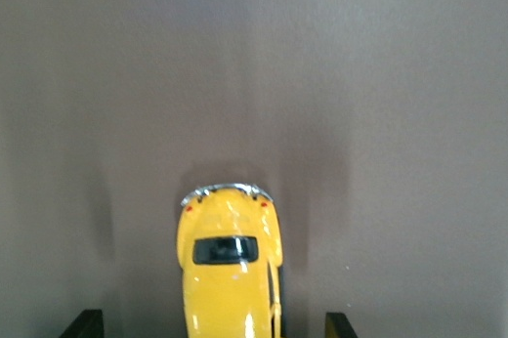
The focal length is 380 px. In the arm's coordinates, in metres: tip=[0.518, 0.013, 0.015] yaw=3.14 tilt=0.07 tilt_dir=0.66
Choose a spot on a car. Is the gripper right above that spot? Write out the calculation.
Car: pixel (233, 309)
Spot straight below the gripper: (217, 320)
Error right in the picture: about 0.009 m
Error up in the picture: about 0.015 m
Picture right, in the arm's axes = (cos(yaw), sin(yaw)) = (cos(3.14), sin(3.14)) = (-1.000, 0.002)
Picture up, in the arm's axes = (-sin(yaw), cos(yaw)) = (-0.002, -1.000)
Move = error right * picture right + error up * picture up = 0.009 * (-1.000, 0.002) + 0.015 * (-0.002, -1.000) = (-0.009, -0.015) m
Goal = tip + move = (0.518, 0.013) + (-0.009, -0.015) = (0.509, -0.002) m
Distance to move = sqrt((-0.009)^2 + (-0.015)^2) = 0.017 m
Lined up (within 0.02 m)? 0.017 < 0.02, so yes
